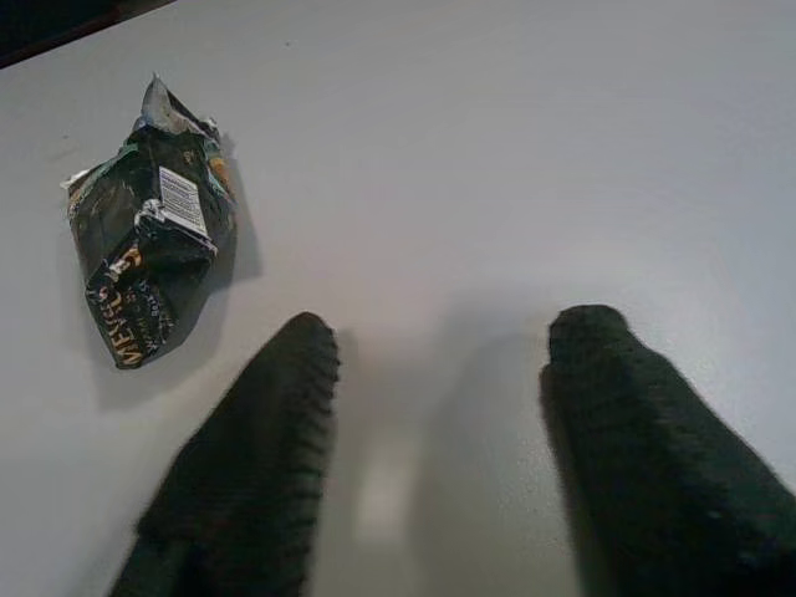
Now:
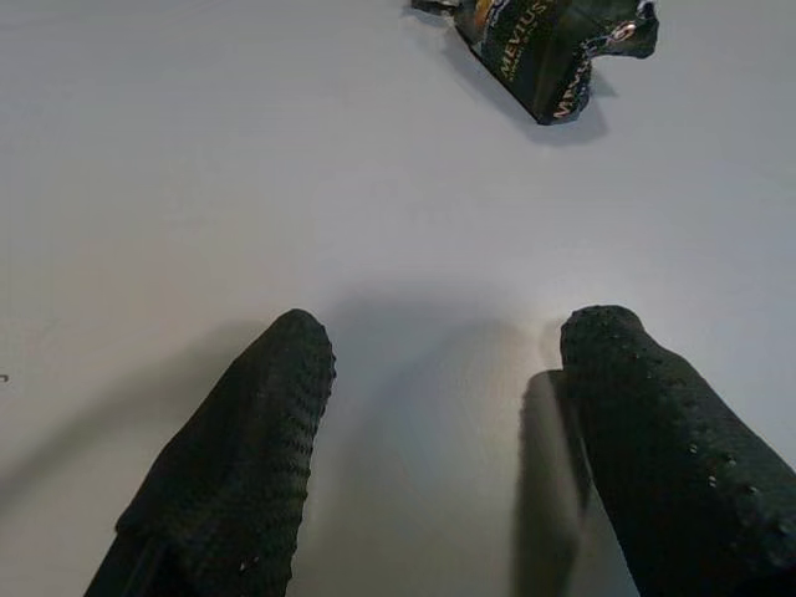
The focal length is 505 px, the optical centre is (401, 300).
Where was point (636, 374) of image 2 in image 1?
on the gripper
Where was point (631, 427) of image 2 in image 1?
on the gripper
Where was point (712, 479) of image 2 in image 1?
on the gripper
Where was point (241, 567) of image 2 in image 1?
on the gripper
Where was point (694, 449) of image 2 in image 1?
on the gripper
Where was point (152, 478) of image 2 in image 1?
on the gripper
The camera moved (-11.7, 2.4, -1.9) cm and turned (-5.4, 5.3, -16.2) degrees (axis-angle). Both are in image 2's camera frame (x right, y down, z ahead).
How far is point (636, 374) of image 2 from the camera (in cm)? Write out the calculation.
Match in image 1: it moves with the camera, so can't triangulate
Depth ≈ 7.2 cm
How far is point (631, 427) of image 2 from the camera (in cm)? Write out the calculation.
Match in image 1: it moves with the camera, so can't triangulate
Depth ≈ 7.2 cm
